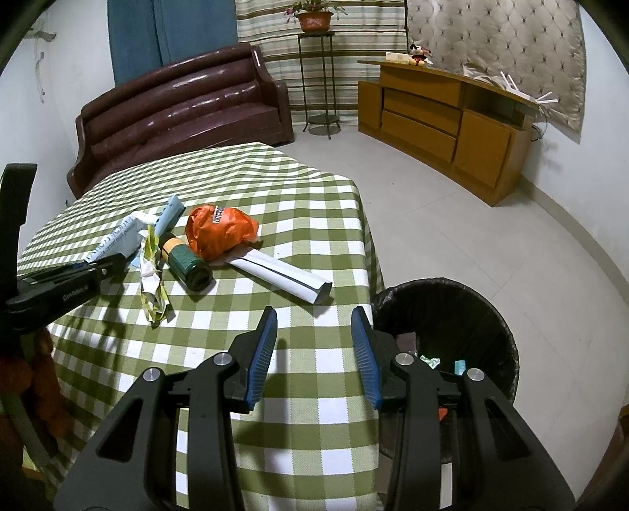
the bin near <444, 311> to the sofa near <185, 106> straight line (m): 2.18
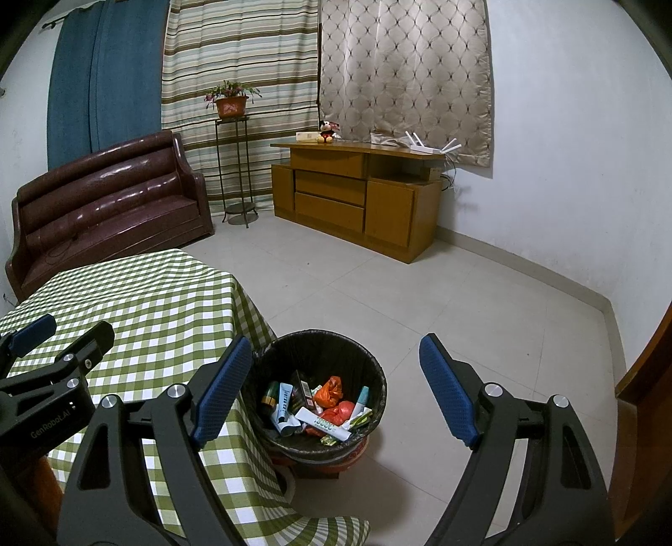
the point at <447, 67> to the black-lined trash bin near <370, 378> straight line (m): 1.86
